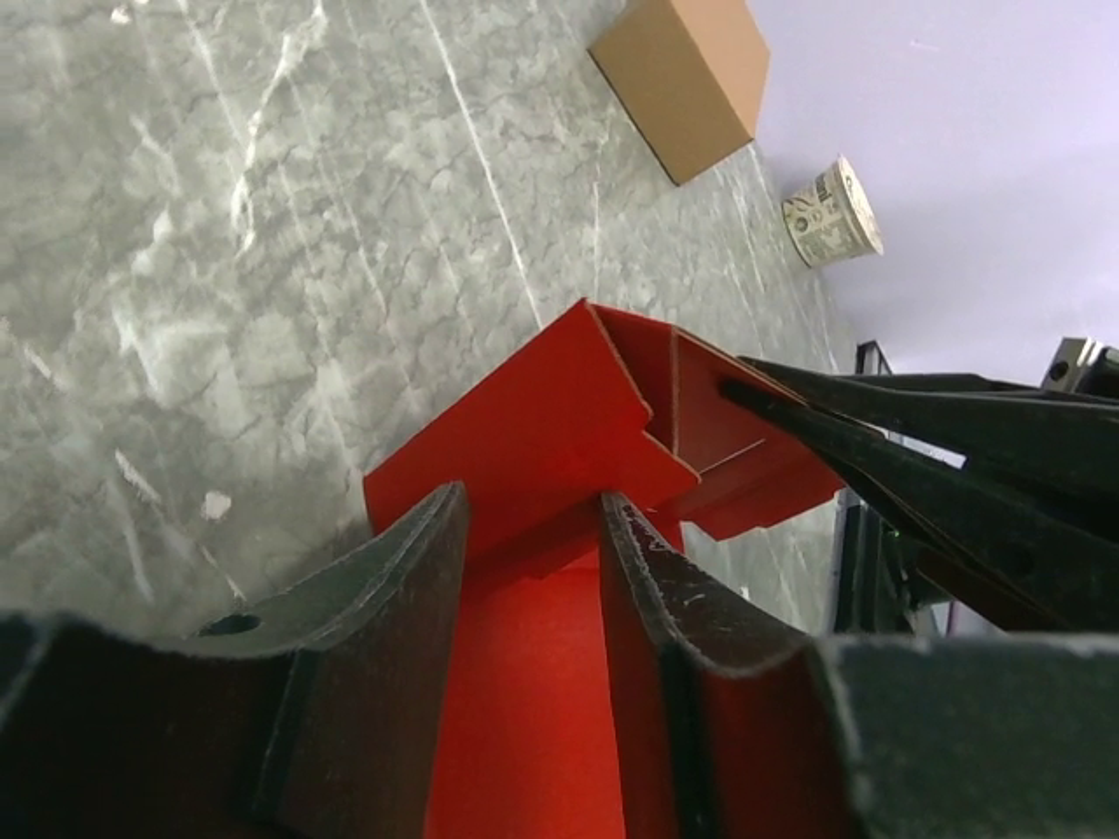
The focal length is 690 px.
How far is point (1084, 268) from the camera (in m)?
0.60
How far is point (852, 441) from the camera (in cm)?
16.4
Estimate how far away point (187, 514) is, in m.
0.14
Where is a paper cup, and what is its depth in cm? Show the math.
Position in the image: (829, 217)
Endpoints: (814, 181), (845, 259)
Size in the image = sqrt((845 - 814)^2 + (259 - 181)^2) = 84 px
Physical size ≈ 7.1 cm
Depth = focal length * physical size / size in the image = 690 * 7.1 / 84 = 58.3 cm
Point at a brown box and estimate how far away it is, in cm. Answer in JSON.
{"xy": [686, 62], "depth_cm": 36.2}
